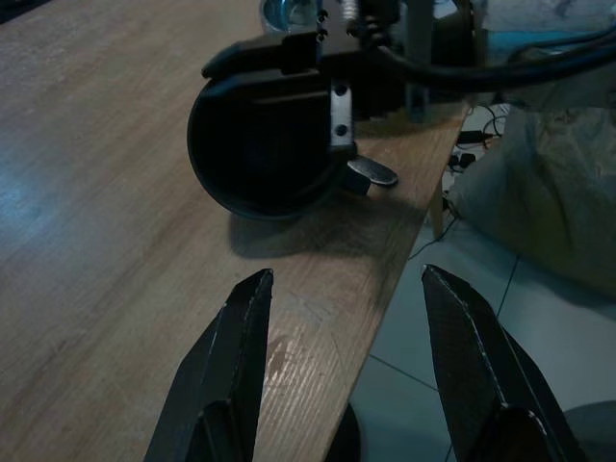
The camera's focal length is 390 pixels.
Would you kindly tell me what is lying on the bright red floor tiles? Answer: The floor tiles are actually pale, not bright red.
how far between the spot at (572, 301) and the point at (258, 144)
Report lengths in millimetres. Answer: 976 millimeters
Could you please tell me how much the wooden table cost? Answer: I'm afraid the photo can't tell me the table's price.
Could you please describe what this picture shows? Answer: A robotic gripper holds a dark, round, hollow container over a wooden table, with another pair of dark gripper fingers in the foreground and a pale tiled floor to the right.
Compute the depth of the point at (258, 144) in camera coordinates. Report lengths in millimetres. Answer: 225 millimeters
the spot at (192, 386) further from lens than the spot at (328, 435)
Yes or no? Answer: no
